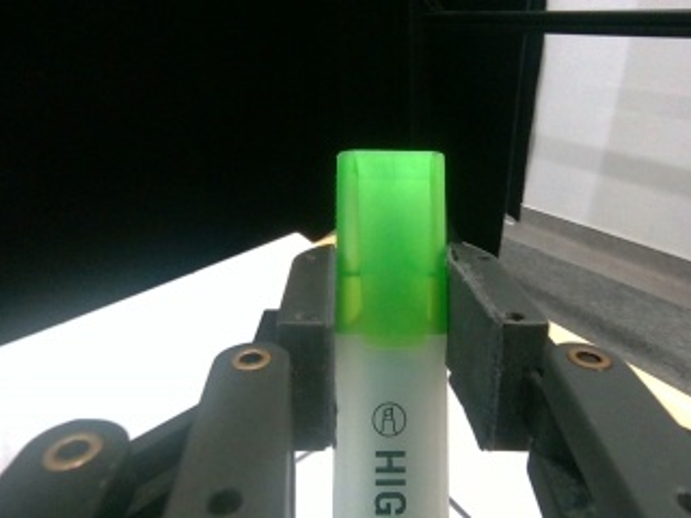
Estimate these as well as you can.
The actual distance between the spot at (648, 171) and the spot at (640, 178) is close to 0.03 m.
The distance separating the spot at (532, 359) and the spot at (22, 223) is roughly 0.98 m.
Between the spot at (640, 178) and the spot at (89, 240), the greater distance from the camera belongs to the spot at (640, 178).
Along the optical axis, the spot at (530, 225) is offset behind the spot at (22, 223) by 1.07 m.
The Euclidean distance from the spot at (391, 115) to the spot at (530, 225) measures 0.92 m.
